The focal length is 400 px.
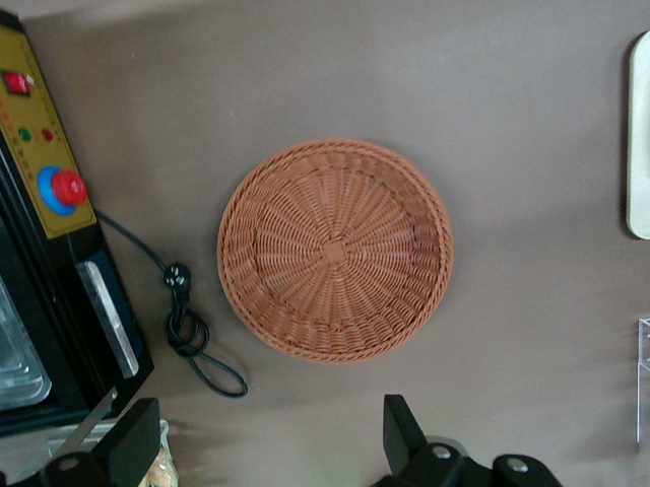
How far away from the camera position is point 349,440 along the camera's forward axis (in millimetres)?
626

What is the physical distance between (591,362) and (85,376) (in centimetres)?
69.3

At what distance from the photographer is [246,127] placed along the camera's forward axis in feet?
1.651

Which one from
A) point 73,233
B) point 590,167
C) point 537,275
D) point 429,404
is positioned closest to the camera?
point 73,233

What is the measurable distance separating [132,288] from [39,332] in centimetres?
13.9

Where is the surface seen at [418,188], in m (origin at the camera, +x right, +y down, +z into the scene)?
(0.109, -0.072, 0.471)

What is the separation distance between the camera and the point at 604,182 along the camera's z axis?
1.707 ft

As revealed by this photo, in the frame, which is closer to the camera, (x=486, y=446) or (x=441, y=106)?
(x=441, y=106)

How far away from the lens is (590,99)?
494 mm

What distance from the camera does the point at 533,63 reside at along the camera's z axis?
483mm

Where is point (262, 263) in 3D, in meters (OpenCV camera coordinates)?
(-0.088, 0.020, 0.533)

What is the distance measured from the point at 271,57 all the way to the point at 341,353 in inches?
15.34

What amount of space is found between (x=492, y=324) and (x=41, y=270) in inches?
22.57

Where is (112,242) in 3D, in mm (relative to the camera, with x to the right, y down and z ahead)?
(-297, -7, 541)

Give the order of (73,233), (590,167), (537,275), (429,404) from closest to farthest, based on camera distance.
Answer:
(73,233) → (590,167) → (537,275) → (429,404)

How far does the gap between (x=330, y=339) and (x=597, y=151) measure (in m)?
0.431

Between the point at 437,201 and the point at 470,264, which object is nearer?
the point at 437,201

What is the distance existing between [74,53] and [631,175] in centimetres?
72.5

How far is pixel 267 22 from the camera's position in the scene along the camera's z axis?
0.473 meters

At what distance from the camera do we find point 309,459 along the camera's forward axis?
0.636 meters

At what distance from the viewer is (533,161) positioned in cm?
51.4

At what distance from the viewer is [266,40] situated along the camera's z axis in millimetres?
477

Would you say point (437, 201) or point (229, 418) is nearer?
point (437, 201)
